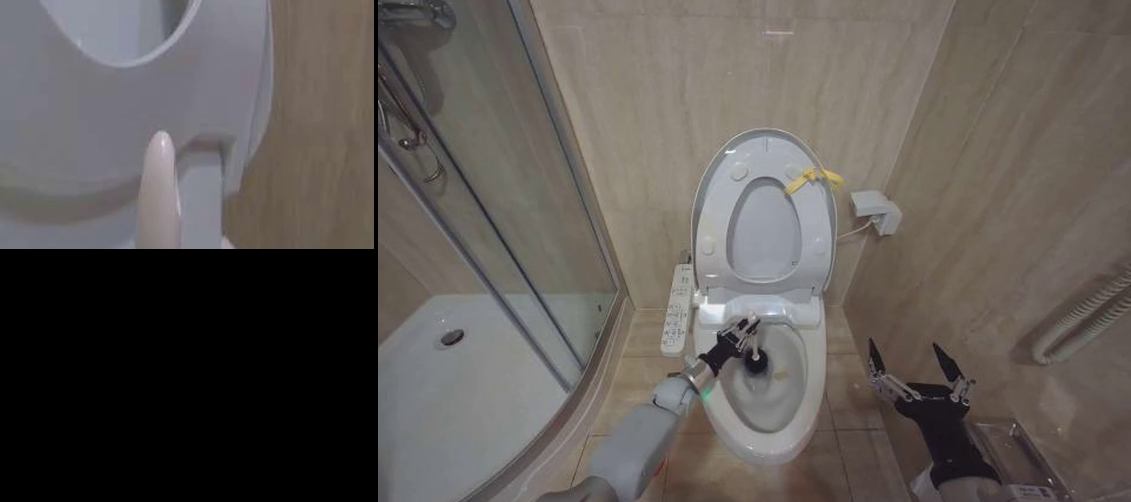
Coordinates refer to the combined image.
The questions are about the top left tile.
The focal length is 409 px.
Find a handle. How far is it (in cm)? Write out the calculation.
Position in the image: (157, 212)
Edges: (138, 231), (180, 233)
Size in the image = √((180 − 138)² + (233 − 231)²) = 42 px
Actual size ≈ 2.0 cm
Distance = focal length × actual size ÷ size in the image = 409 × 2.0 ÷ 42 = 19.5 cm
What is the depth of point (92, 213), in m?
0.30
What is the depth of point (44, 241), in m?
0.28
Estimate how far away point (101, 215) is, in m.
0.30
